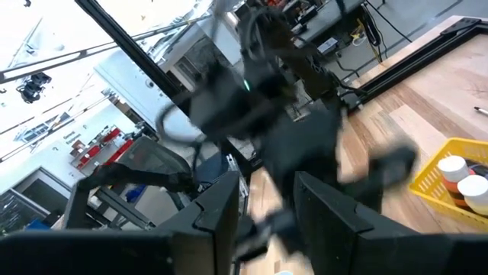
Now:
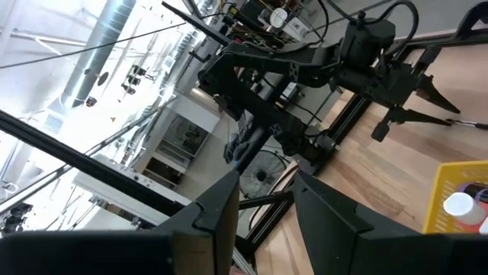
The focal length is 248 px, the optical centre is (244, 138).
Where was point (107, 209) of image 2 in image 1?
[116, 106]
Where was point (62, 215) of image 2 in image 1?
[75, 97]
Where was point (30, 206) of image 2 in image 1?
[49, 78]
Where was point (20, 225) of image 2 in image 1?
[37, 93]
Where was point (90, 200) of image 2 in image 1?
[102, 92]
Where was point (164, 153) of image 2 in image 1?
[181, 70]
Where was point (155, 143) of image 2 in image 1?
[175, 58]
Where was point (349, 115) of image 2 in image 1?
[383, 81]
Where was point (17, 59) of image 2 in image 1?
out of view
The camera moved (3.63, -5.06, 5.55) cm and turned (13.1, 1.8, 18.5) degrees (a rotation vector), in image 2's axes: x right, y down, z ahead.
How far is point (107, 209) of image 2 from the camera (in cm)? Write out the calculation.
Same point in image 1: (116, 106)
Lens distortion: small
With the camera's turn undone = (116, 106) rotated by (-13.1, -1.8, -18.5) degrees = (110, 207)
Parallax in x = 110 - 107 = 3 px, too small to triangulate
Depth by eye ≈ 492.1 cm
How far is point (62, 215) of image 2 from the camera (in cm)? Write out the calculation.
Same point in image 1: (75, 97)
Lens distortion: small
With the camera's turn undone = (75, 97) rotated by (-13.1, -1.8, -18.5) degrees = (66, 212)
Parallax in x = 66 - 62 = 4 px, too small to triangulate
Depth by eye ≈ 449.2 cm
